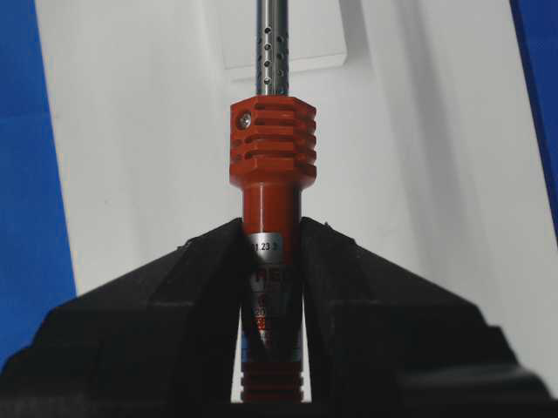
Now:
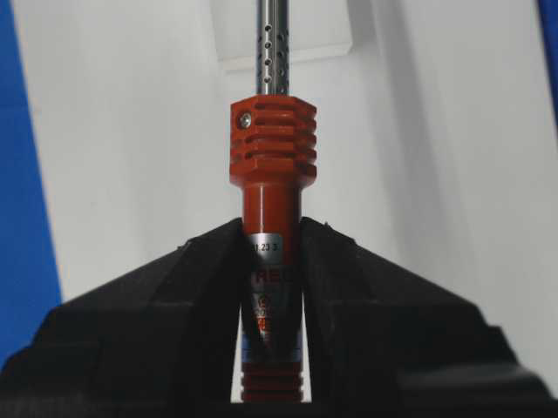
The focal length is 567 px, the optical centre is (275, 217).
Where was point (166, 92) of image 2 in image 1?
[176, 99]
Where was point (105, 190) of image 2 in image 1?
[118, 189]
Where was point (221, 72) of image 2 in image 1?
[227, 81]
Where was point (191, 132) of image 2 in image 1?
[199, 136]
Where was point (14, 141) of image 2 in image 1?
[34, 145]
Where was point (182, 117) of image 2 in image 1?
[191, 122]
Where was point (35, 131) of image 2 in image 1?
[55, 134]
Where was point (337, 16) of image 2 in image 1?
[334, 29]
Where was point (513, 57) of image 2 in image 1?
[494, 68]
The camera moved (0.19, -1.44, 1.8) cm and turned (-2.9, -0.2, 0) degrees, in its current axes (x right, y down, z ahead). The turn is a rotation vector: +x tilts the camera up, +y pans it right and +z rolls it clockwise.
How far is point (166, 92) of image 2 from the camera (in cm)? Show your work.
Match in image 1: (176, 99)
Lens distortion: small
Corrected for the turn = (176, 99) rotated by (2.9, 0.2, 0) degrees = (177, 69)
Disparity in y = 69 - 92 = -23 px
Pixels from centre = 69 - 217 = -148 px
Depth = (focal length * move down - pixels from centre * move ahead) / disparity = (567 * (-1.44) - (-148) * 1.8) / (-23) = (-816.48 - (-266.4)) / (-23) = -550.08 / (-23) = 23.9 cm
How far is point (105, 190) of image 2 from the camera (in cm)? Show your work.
Match in image 1: (118, 189)
Lens distortion: small
Corrected for the turn = (118, 189) rotated by (2.9, 0.2, 0) degrees = (120, 160)
Disparity in y = 160 - 190 = -30 px
Pixels from centre = 160 - 217 = -57 px
Depth = (focal length * move down - pixels from centre * move ahead) / disparity = (567 * (-1.44) - (-57) * 1.8) / (-30) = (-816.48 - (-102.6)) / (-30) = -713.88 / (-30) = 23.8 cm
